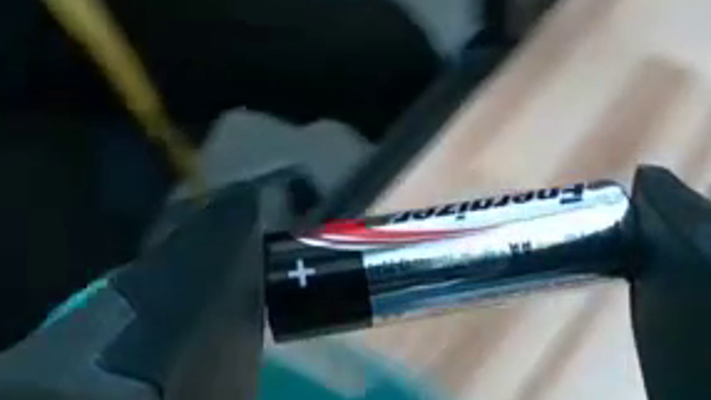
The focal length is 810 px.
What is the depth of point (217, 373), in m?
0.08
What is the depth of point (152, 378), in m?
0.06
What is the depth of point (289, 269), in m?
0.10
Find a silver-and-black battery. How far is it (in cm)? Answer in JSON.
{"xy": [448, 249], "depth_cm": 10.3}
